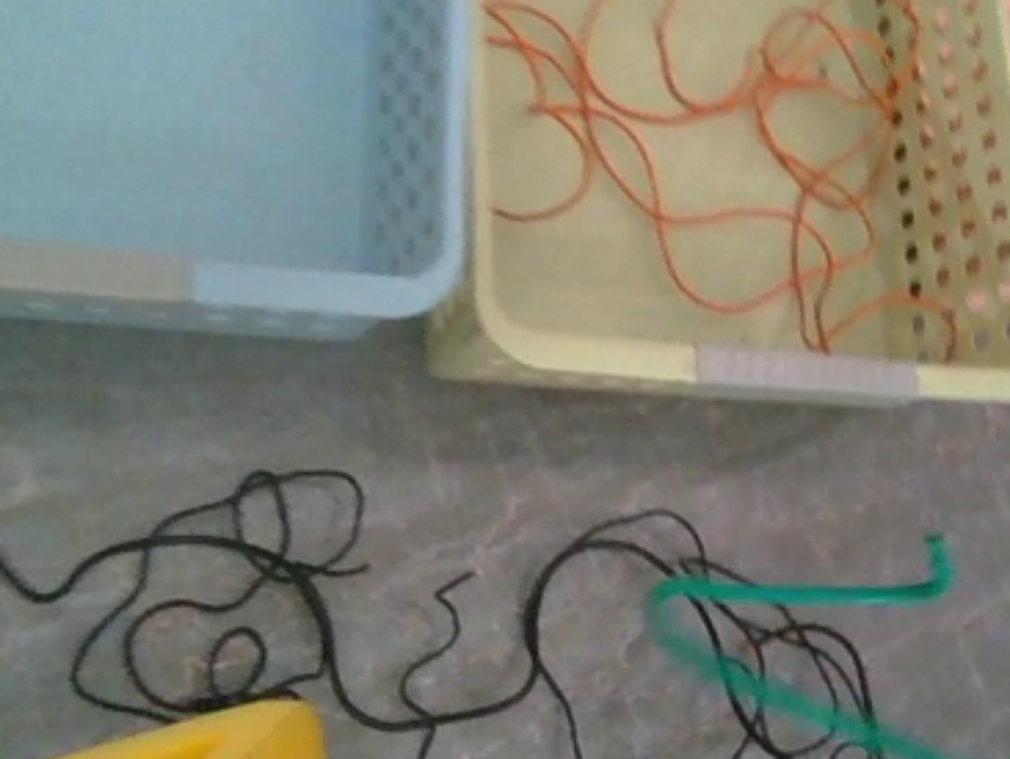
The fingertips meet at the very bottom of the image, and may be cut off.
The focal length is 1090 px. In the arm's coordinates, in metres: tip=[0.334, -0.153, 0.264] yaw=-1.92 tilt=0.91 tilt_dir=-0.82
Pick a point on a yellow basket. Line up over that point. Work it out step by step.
Yellow basket: pixel (732, 373)
Spot straight below the gripper: (239, 702)
Offset right in the image ≈ 0.111 m
Offset up in the image ≈ 0.088 m
Image right, in the arm's axes = (cos(yaw), sin(yaw)) = (cos(-1.92), sin(-1.92)) = (-0.342, -0.940)
Image up, in the arm's axes = (-sin(yaw), cos(yaw)) = (0.940, -0.342)
Move = offset right × image right + offset up × image up = 0.111 × (-0.342, -0.940) + 0.088 × (0.940, -0.342) = (0.045, -0.134) m
New position = tip + move = (0.334, -0.153) + (0.045, -0.134) = (0.379, -0.287) m
Length of the move = √(0.045² + (-0.134)²) = 0.141 m
Lined up already (within 0.02 m)? 0.141 ≥ 0.02, so no
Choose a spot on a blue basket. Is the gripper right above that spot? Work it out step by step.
Blue basket: pixel (315, 288)
Spot straight below the gripper: (239, 702)
Offset right in the image ≈ -0.005 m, after correcting for the viewing angle (in raw pixels, the point is right of the landing spot)
Offset up in the image ≈ 0.094 m
Image right, in the arm's axes = (cos(yaw), sin(yaw)) = (cos(-1.92), sin(-1.92)) = (-0.342, -0.940)
Image up, in the arm's axes = (-sin(yaw), cos(yaw)) = (0.940, -0.342)
Move = offset right × image right + offset up × image up = -0.005 × (-0.342, -0.940) + 0.094 × (0.940, -0.342) = (0.090, -0.027) m
New position = tip + move = (0.334, -0.153) + (0.090, -0.027) = (0.424, -0.180) m
Length of the move = √(0.090² + (-0.027)²) = 0.094 m
Lined up (within 0.02 m)? 0.094 ≥ 0.02, so no
